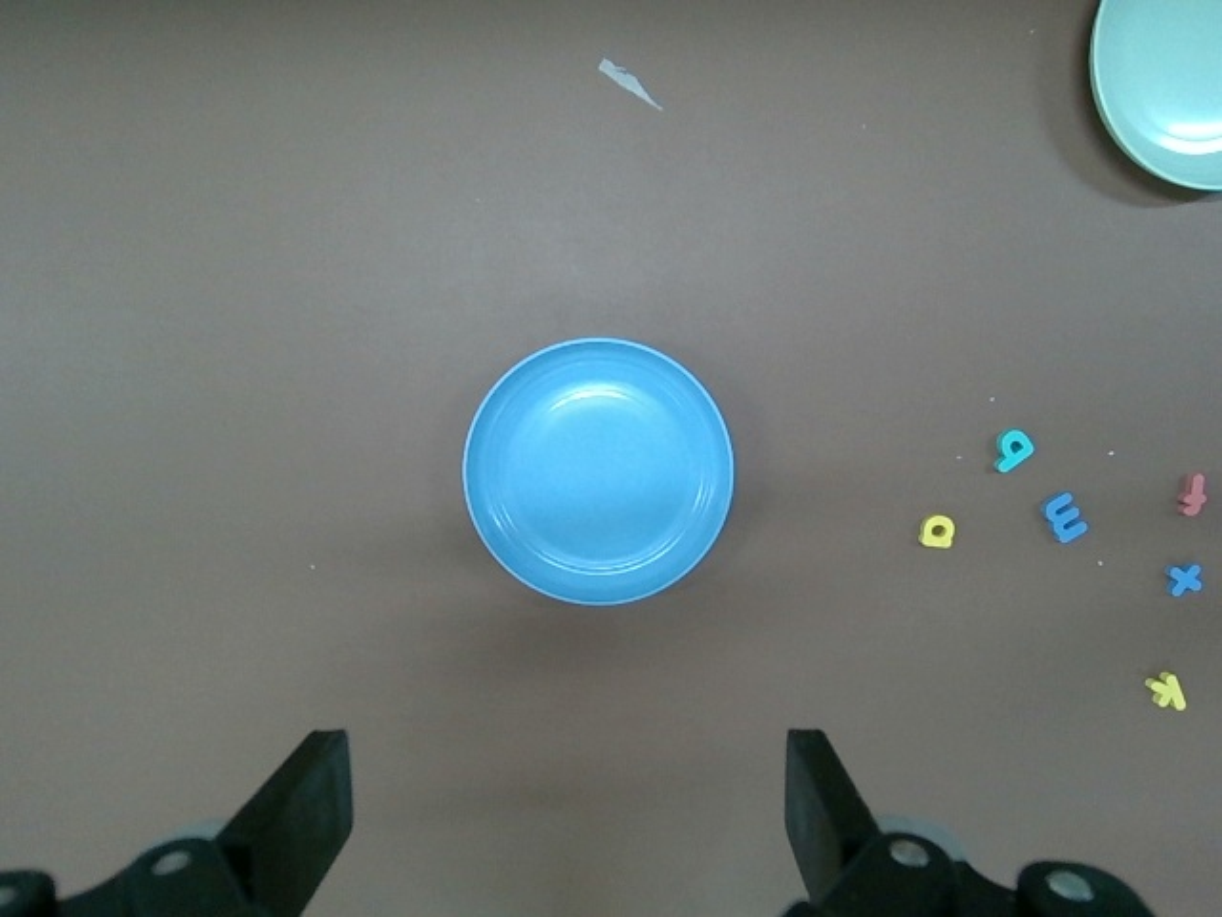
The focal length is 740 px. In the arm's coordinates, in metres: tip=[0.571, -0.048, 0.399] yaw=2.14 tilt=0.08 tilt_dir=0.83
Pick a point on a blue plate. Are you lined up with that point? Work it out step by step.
Blue plate: at (600, 457)
Spot straight below the gripper: (592, 463)
Offset right in the image ≈ 0.006 m
Offset up in the image ≈ 0.004 m
Image right, in the arm's axes = (cos(yaw), sin(yaw)) = (cos(2.14), sin(2.14)) = (-0.539, 0.842)
Image up, in the arm's axes = (-sin(yaw), cos(yaw)) = (-0.842, -0.539)
Move = offset right * image right + offset up * image up = 0.006 * (-0.539, 0.842) + 0.004 * (-0.842, -0.539) = (-0.007, 0.003) m
New position = tip + move = (0.571, -0.048) + (-0.007, 0.003) = (0.564, -0.045) m
Length of the move = sqrt((-0.007)^2 + 0.003^2) = 0.008 m
Lined up (within 0.02 m)? 0.008 < 0.02, so yes
